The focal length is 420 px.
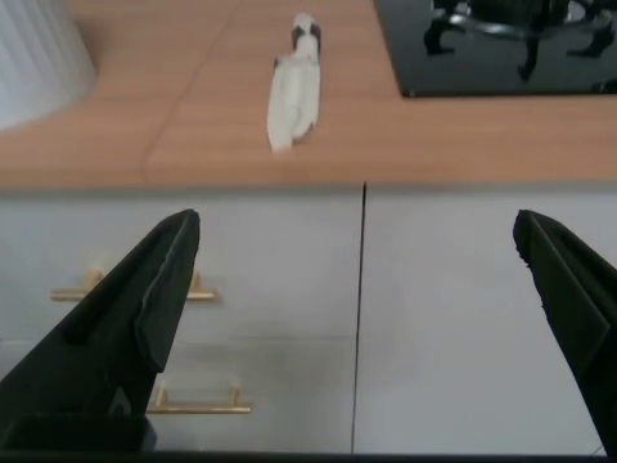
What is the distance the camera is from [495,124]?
0.325 m

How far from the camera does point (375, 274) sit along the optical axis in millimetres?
401

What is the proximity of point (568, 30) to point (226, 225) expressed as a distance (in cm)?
43.4

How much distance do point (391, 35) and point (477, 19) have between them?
115 millimetres

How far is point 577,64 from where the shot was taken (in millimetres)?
393

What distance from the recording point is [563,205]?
12.78 inches

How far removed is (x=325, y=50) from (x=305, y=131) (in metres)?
0.172

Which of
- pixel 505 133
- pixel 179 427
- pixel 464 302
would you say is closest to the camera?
pixel 505 133

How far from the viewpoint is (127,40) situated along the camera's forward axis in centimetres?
48.4

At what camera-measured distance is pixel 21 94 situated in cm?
33.5

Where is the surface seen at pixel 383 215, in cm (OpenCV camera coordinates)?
(6.1, -1.3, 34.0)

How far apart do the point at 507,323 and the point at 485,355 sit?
0.075m

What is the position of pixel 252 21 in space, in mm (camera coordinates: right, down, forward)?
(-68, -259, 522)

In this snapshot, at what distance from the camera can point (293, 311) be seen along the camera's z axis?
450 millimetres

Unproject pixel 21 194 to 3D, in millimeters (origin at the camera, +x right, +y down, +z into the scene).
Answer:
(-220, -28, 333)

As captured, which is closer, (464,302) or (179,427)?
(464,302)

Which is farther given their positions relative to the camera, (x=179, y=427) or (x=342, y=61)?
(x=179, y=427)

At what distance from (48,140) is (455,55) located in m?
0.368

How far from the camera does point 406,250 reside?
1.221ft

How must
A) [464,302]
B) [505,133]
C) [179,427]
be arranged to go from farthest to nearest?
[179,427], [464,302], [505,133]

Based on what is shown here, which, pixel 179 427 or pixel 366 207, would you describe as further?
pixel 179 427

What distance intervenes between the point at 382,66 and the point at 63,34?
276mm

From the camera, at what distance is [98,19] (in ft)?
1.797
